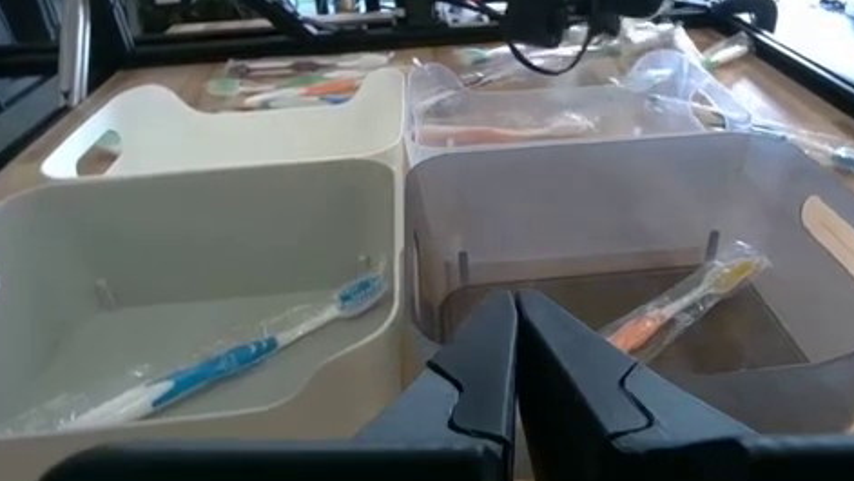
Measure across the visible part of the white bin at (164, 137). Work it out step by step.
Real span ≈ 20.0 cm
Edge pixels: (77, 129), (403, 118)
Apparent span = √((403 - 77)² + (129 - 118)²) = 326 px
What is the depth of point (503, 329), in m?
0.087
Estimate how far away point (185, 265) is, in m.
0.326
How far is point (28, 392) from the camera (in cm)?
28.2
